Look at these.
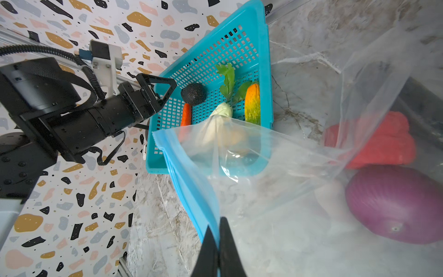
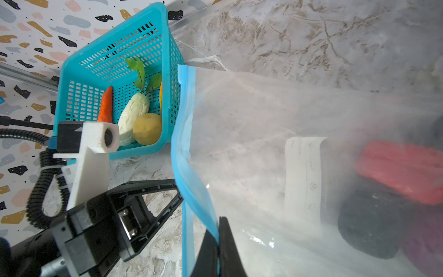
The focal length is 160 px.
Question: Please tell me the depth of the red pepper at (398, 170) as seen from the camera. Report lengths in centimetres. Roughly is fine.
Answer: roughly 19 cm

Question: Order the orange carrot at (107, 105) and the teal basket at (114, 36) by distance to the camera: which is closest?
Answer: the teal basket

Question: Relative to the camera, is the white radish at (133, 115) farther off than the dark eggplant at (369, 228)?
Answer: yes

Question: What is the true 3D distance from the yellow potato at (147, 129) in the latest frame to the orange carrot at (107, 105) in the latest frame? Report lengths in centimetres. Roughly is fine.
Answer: roughly 22 cm

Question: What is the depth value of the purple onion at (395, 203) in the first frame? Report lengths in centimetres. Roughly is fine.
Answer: roughly 16 cm

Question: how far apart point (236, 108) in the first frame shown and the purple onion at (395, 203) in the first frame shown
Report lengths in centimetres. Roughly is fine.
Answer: roughly 27 cm

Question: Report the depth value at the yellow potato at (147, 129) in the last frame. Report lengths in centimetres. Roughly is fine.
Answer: roughly 32 cm

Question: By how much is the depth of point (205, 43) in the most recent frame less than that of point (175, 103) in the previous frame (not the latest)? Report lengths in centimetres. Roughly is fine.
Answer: 12 cm

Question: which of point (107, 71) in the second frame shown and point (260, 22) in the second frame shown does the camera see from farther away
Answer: point (107, 71) in the second frame shown

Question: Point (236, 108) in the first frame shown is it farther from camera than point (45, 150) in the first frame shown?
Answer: yes

